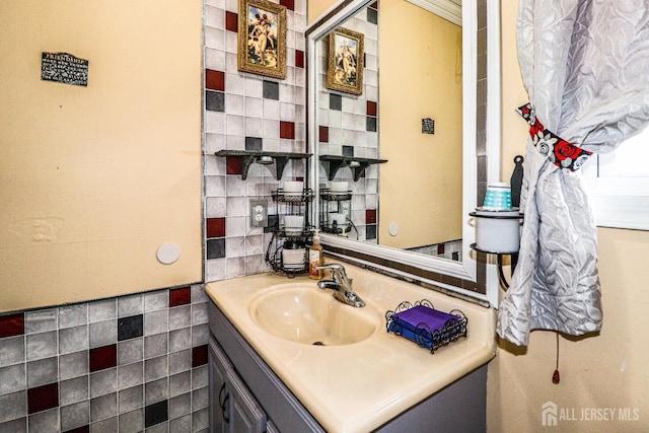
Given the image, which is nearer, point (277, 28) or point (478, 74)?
point (478, 74)

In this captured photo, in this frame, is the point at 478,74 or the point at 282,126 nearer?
the point at 478,74

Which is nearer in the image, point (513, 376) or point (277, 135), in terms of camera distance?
point (513, 376)

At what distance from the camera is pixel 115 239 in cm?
123

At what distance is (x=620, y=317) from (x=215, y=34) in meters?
1.64

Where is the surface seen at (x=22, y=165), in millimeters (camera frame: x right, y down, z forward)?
(-998, -168, 1075)

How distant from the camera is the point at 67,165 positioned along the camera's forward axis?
44.9 inches

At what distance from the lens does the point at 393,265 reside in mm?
1194

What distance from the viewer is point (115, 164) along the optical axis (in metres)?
1.22

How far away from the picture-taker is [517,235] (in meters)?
0.73

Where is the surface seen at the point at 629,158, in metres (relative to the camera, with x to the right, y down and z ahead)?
(0.63, -0.12, 0.67)

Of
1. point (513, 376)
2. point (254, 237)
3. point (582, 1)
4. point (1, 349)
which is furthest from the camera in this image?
point (254, 237)

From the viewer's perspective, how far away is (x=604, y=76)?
0.61 m

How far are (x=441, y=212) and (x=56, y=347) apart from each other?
1.41 meters

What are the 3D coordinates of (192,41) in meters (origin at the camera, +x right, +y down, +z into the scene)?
(-0.55, -0.73, 1.35)

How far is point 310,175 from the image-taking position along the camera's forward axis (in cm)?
166

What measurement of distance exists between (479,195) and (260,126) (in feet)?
3.36

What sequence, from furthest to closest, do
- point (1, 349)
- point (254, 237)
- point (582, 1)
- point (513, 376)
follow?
point (254, 237) → point (1, 349) → point (513, 376) → point (582, 1)

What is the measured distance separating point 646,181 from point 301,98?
4.47 ft

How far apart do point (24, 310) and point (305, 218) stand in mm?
1133

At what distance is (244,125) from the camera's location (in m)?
1.48

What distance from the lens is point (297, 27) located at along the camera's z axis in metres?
1.63

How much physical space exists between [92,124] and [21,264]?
53 centimetres
